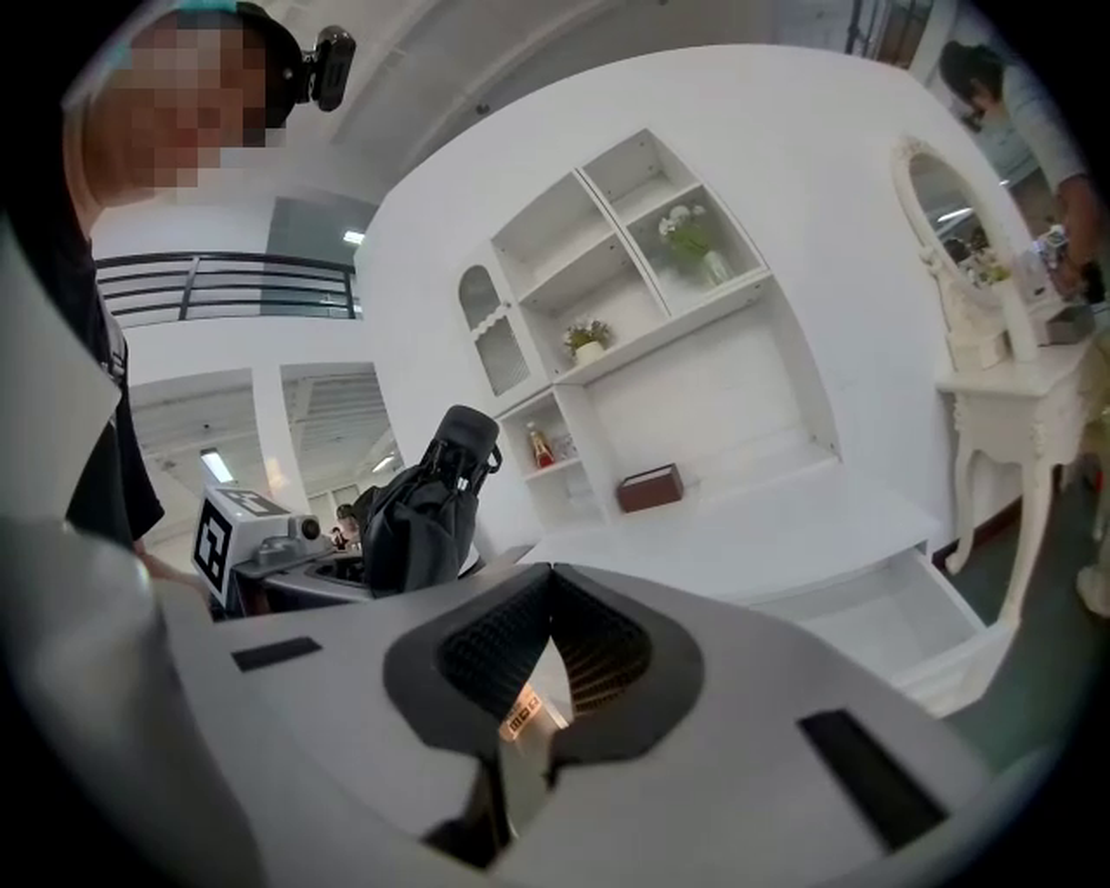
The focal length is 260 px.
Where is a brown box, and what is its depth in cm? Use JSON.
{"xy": [661, 486], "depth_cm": 81.7}
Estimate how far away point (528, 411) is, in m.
0.981
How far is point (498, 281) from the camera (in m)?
0.859
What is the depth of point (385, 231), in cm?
159.9
